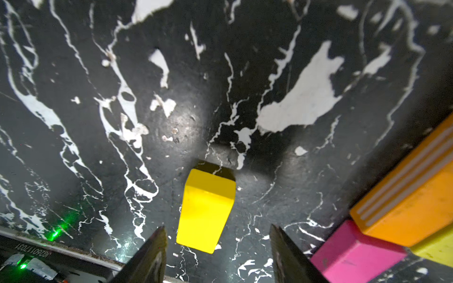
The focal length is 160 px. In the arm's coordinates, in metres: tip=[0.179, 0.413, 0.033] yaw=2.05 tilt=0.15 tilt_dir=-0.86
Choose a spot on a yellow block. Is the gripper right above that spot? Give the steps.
Yellow block: at (206, 210)
Where the gripper would land: (222, 223)
Error right in the picture ≈ -0.010 m
Error up in the picture ≈ 0.010 m
Picture right, in the arm's axes = (cos(yaw), sin(yaw)) = (cos(2.05), sin(2.05)) = (-0.461, 0.887)
Picture up, in the arm's axes = (-sin(yaw), cos(yaw)) = (-0.887, -0.461)
Move = error right × picture right + error up × picture up = -0.010 × (-0.461, 0.887) + 0.010 × (-0.887, -0.461) = (-0.004, -0.013) m
New position = tip + move = (0.179, 0.413) + (-0.004, -0.013) = (0.175, 0.400) m
Length of the move = √((-0.004)² + (-0.013)²) = 0.014 m
Lined up (within 0.02 m)? 0.014 < 0.02, so yes
